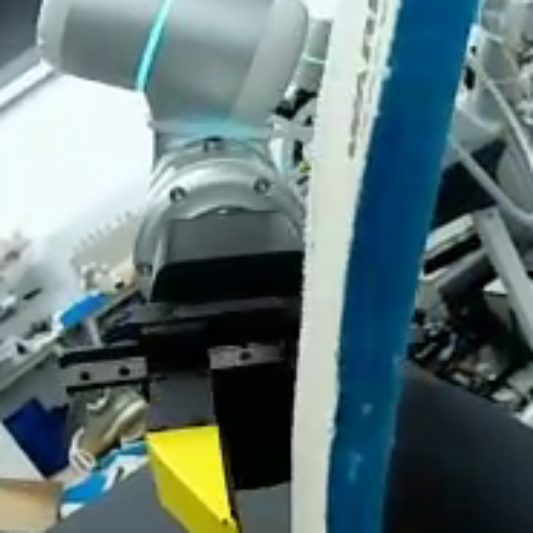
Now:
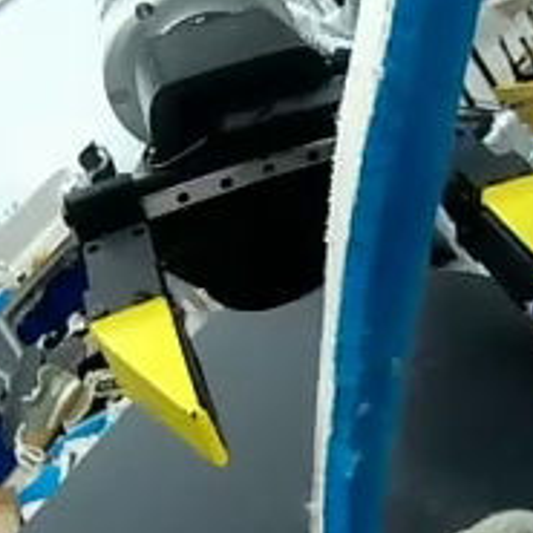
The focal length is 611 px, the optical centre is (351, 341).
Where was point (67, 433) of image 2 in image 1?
[122, 448]
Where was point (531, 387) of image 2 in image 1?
[503, 530]
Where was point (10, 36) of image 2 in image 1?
hidden
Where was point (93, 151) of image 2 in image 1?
hidden
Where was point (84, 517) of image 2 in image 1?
out of view
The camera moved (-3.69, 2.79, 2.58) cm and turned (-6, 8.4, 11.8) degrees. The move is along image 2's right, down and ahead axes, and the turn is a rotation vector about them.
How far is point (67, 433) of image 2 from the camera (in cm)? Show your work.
Match in image 1: (122, 448)
Lens distortion: too large to triangulate
Depth ≈ 116.0 cm
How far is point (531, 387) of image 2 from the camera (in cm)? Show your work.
Match in image 1: (503, 530)
Lens distortion: too large to triangulate
Depth ≈ 27.2 cm
